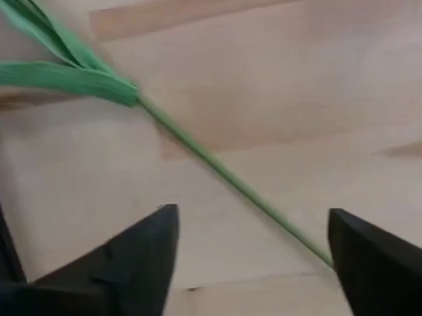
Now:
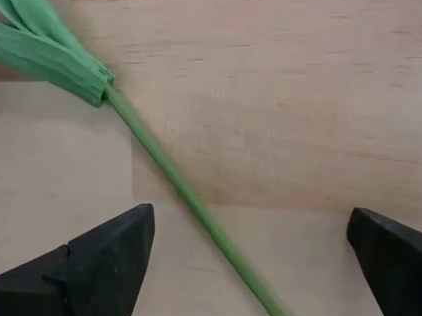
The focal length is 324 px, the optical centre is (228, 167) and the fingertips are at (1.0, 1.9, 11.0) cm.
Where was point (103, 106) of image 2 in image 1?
[136, 106]
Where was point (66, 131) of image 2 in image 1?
[104, 127]
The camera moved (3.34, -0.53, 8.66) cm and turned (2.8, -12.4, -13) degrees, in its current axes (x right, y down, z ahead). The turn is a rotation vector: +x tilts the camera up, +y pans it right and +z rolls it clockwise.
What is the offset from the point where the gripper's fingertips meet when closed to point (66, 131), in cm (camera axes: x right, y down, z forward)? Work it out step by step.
Match in image 1: (104, 127)
Lens distortion: small
Without the rotation = (104, 127) rotated by (-2.8, 12.4, 13) degrees = (189, 127)
Shift in x = 189 - 66 = 123 px
Pixels from centre = 189 - 228 = -39 px
Depth = (focal length · move right - pixels from centre · move ahead) / shift = (324 · 3.34 - (-39) · 8.66) / 123 = (1082.16 - (-337.74)) / 123 = 1419.9 / 123 = 11.5 cm
Right of the camera = (x - centre x) · depth / focal length = (66 - 228) · 11.5 / 324 = -5.8 cm
Down from the camera = (y - centre y) · depth / focal length = (131 - 167) · 11.5 / 324 = -1.3 cm
Offset = (right, down, depth) - fingertips = (-5.8, -1.3, 11.5) - (1.0, 1.9, 11.0) = (-6.8, -3.2, 0.5) cm
Between the fingers? no
